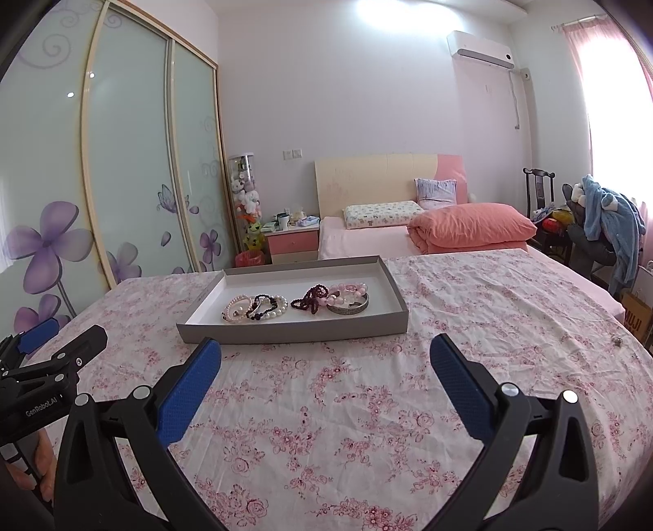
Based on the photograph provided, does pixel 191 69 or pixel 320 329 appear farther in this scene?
pixel 191 69

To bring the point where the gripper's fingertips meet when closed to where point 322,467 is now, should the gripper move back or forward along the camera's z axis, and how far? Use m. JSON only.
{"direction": "forward", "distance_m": 0.028}

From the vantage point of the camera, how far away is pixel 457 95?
6.313 feet

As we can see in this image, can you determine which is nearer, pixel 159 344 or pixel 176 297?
pixel 159 344

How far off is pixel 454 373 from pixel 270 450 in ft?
0.601

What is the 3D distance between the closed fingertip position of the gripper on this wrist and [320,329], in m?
0.185

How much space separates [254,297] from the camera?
42.7 cm

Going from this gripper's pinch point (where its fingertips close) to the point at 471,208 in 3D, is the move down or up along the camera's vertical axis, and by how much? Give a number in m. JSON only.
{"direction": "up", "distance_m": 0.365}

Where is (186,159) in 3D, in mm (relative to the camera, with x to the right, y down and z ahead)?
(-1047, -792, 1559)

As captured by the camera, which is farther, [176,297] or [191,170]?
[191,170]

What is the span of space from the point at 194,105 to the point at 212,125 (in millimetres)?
370

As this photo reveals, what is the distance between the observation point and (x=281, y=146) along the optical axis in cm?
218.7

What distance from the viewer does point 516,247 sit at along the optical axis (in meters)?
1.124

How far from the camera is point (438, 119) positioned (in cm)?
204.2

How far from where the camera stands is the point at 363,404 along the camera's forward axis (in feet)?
0.717

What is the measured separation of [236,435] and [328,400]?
9.9 cm

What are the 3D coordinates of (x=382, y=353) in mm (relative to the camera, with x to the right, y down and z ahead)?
(68, 106, 287)

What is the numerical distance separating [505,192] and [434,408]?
3028 millimetres

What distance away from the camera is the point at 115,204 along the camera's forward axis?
911mm

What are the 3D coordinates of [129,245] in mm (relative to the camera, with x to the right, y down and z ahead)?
(-1035, -105, 1024)

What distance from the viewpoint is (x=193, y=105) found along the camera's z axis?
1565 millimetres

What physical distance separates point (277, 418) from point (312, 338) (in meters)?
0.122

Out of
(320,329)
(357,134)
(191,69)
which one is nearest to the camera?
(320,329)

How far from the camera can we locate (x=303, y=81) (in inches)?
76.38

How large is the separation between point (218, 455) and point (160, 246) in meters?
1.501

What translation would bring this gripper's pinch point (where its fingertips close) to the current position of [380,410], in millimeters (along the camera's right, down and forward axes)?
(51, 102, 80)

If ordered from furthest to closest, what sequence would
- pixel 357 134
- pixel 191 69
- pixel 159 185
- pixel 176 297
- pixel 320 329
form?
pixel 357 134 → pixel 191 69 → pixel 159 185 → pixel 176 297 → pixel 320 329
